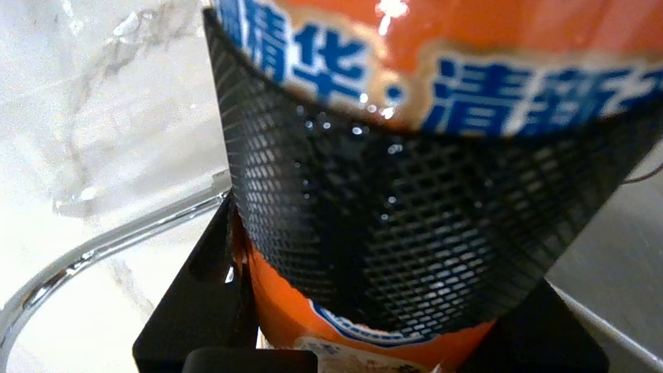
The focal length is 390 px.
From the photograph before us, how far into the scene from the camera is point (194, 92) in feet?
1.348

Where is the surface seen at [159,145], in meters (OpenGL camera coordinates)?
(-0.189, 0.045, -0.418)

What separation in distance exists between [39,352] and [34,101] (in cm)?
32.9

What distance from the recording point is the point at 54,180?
0.393 meters

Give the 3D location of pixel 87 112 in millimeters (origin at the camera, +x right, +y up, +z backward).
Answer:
(-246, 75, -379)

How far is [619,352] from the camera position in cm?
40.5

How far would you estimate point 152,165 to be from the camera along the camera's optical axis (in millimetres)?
422

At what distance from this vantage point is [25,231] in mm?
404

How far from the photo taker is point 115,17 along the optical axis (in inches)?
14.13

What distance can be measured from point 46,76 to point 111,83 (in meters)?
0.056

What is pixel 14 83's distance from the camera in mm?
346

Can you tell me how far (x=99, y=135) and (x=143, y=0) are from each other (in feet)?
0.466

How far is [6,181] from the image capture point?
37.7 cm

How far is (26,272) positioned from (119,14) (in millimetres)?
307

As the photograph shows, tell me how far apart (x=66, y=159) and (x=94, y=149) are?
29 mm

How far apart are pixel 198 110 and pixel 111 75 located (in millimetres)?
90

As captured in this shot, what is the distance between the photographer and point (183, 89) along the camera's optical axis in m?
0.406

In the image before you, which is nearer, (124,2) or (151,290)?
(124,2)

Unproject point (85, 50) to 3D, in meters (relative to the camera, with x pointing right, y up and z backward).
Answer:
(-0.236, 0.130, -0.358)
